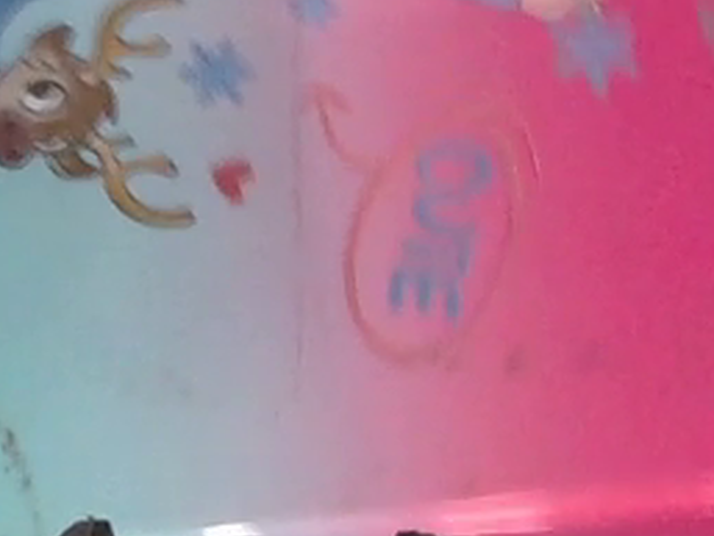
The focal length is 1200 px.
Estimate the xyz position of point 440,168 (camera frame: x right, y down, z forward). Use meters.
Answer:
(0.016, -0.019, 0.240)

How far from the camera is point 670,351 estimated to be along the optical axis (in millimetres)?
235

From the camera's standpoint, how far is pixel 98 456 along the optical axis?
0.702 ft

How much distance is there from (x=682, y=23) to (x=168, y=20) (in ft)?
0.343

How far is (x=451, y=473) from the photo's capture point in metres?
0.221

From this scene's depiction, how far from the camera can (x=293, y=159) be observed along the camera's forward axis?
0.238 metres

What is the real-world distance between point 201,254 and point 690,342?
0.314 ft

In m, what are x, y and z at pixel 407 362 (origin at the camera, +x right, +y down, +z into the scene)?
(0.009, 0.018, 0.227)

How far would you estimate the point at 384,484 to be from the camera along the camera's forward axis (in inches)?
8.62

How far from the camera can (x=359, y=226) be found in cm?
23.5

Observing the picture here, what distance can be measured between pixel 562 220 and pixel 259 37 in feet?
0.233

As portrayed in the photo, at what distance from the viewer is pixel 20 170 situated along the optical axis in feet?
0.756

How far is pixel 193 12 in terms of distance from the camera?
0.815 feet

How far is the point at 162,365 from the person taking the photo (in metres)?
0.221

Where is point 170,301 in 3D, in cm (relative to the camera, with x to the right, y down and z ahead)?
(-3.6, 0.7, 22.5)
